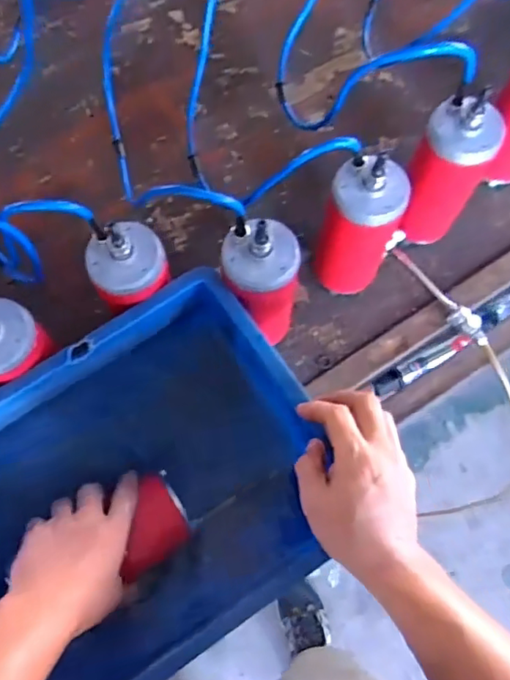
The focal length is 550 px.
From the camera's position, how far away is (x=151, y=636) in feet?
1.69

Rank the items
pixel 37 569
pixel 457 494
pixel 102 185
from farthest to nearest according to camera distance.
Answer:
pixel 457 494, pixel 102 185, pixel 37 569

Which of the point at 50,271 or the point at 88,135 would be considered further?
the point at 88,135

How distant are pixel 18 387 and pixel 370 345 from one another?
41.4 centimetres

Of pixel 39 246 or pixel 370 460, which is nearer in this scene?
pixel 370 460

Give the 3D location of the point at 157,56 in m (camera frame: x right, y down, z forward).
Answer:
(-0.145, -0.412, 0.836)

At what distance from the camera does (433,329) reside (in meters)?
0.69

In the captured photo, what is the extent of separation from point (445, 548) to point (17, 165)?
3.902 feet

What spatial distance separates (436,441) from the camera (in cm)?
142.0

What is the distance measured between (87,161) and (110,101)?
5.98 inches

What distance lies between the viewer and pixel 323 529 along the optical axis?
431mm

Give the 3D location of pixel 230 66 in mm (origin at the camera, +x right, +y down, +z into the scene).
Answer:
(-37, -391, 829)

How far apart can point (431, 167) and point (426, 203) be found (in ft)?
0.14

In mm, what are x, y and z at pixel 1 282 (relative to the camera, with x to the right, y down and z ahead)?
(-331, -74, 706)

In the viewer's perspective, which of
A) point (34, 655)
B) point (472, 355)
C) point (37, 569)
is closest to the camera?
point (34, 655)

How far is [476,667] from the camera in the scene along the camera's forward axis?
364mm

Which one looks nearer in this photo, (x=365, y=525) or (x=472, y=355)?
(x=365, y=525)

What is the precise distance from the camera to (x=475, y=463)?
1.40 m

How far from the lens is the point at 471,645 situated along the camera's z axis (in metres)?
0.37

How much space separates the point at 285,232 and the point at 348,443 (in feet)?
0.72

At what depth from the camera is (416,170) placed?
26.75 inches

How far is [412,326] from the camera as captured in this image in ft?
2.29

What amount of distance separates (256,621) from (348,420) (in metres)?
1.01
